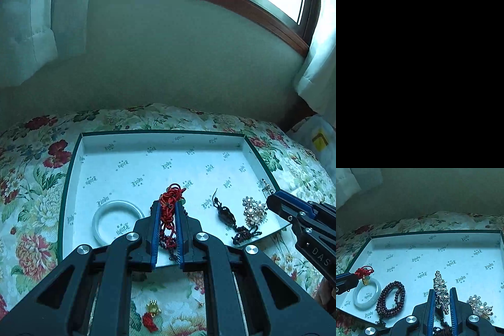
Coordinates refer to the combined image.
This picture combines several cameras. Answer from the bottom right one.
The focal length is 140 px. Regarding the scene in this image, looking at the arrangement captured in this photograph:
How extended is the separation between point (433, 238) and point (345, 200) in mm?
310

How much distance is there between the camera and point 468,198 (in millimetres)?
430

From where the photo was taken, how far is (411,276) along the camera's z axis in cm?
25.8

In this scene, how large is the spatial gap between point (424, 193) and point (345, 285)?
0.422 metres

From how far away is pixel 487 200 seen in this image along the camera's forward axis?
0.411 m

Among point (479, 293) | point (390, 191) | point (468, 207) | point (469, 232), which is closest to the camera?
point (479, 293)

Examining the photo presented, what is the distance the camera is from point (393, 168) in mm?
427

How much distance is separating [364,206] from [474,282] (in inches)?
21.92

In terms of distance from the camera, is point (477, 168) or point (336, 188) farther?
point (477, 168)

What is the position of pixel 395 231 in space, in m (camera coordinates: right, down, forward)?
(-0.083, -0.068, 0.449)

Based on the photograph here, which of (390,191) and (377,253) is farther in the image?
(390,191)

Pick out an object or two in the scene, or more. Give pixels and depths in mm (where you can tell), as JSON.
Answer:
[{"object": "silver link bracelet", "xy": [441, 288]}, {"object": "pearl brooch", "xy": [479, 306], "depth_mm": 161}]

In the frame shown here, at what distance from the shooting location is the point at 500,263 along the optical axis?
0.711 feet

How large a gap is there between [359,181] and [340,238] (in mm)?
316

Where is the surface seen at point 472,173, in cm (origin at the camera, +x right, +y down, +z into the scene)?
(16.1, -26.5, 36.9)

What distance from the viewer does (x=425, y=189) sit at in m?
0.452

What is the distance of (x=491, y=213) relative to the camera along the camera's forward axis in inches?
17.13

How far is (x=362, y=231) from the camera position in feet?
1.791
